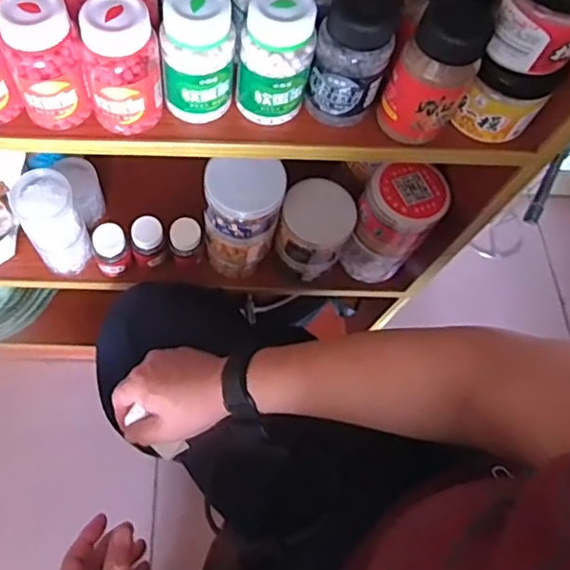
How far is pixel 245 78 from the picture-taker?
0.407 m

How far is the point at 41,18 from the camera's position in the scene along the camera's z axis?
1.082 feet

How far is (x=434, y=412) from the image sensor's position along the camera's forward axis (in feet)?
1.377

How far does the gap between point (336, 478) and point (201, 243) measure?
0.336 metres

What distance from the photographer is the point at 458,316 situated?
1.259m

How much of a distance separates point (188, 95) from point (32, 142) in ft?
0.436

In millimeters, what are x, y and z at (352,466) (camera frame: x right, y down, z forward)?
(48, 135, 467)

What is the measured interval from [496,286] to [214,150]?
95.3 centimetres

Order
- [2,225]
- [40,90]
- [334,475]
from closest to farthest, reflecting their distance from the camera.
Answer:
1. [40,90]
2. [334,475]
3. [2,225]

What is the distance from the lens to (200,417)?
50.6cm

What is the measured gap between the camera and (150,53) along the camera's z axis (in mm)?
376

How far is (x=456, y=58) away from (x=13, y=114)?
0.326 meters

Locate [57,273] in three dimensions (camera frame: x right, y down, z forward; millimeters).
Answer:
(-285, -16, 684)

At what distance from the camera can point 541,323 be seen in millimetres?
1246

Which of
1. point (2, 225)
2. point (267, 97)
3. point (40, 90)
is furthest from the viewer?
point (2, 225)

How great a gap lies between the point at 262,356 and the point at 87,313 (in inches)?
22.93

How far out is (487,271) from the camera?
1250 mm

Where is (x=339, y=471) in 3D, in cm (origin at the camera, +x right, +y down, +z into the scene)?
(3.8, 13.9, 46.5)

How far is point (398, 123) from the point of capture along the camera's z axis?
0.434 m

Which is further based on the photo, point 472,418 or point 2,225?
point 2,225

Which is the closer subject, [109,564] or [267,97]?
[267,97]

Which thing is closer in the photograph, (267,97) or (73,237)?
(267,97)

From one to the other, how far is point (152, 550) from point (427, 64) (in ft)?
2.986
